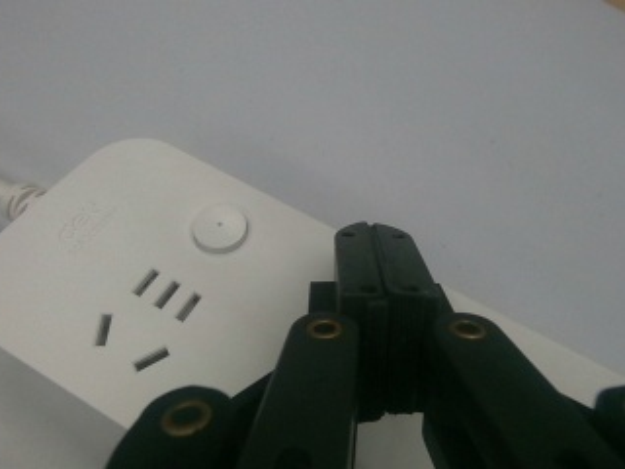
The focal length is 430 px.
- dist the surface at 38,36 to the surface at 14,366: 5.9 in
- dist the surface at 81,413 to the surface at 301,143: 4.7 in
- dist the surface at 497,88 to the surface at 297,24: 4.1 in
- farther from camera (the surface at 395,36 vs the surface at 301,143): the surface at 395,36
- the surface at 14,366 depth: 4.8 in
- measured depth of the surface at 297,24: 8.4 in
- the surface at 38,36 camera range: 7.5 in
